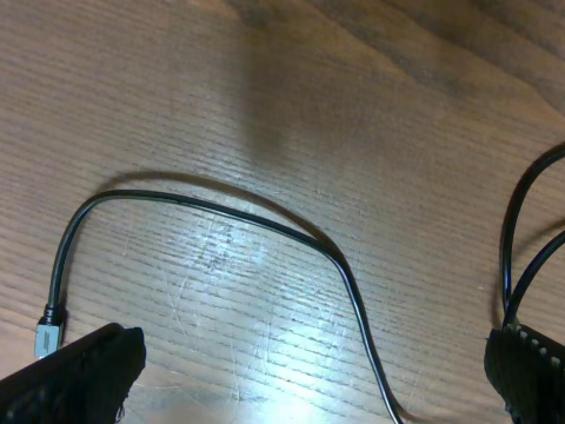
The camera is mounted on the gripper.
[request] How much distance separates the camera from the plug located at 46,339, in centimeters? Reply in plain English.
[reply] About 20.6 cm.
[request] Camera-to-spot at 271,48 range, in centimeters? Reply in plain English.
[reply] Its depth is about 16.4 cm.
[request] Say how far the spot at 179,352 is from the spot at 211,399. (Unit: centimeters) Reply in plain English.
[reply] Roughly 3.4 cm.
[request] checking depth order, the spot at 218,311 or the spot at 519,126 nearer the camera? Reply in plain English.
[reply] The spot at 519,126.
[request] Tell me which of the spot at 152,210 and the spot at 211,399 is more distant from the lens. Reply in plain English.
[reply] Looks like the spot at 211,399.
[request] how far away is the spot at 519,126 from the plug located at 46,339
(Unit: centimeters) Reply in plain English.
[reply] 25.4 cm
